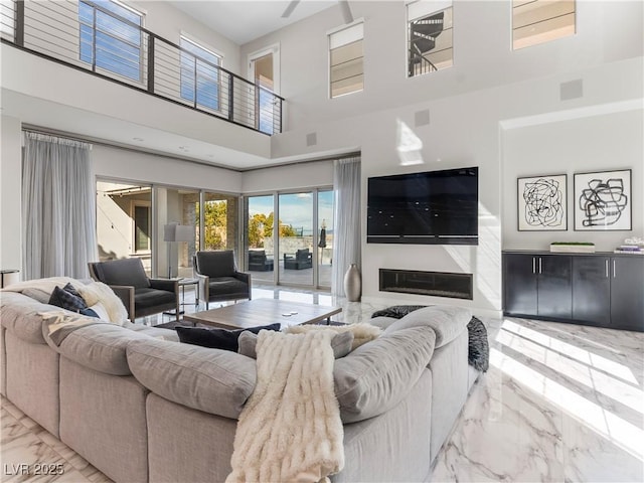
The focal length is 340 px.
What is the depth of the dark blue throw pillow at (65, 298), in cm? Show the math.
Endpoints: (50, 295), (87, 307)
True span ≈ 27.1 cm
Span in the image = √((87 − 50)² + (307 − 295)²) = 39 px
Distance = focal length × true span / span in the image = 340 × 27.1 / 39 = 236.3 cm
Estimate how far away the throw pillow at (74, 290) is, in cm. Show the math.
Endpoints: (67, 282), (84, 299)
True span ≈ 18.0 cm
Span in the image = √((84 − 67)² + (299 − 282)²) = 24 px
Distance = focal length × true span / span in the image = 340 × 18.0 / 24 = 255.0 cm
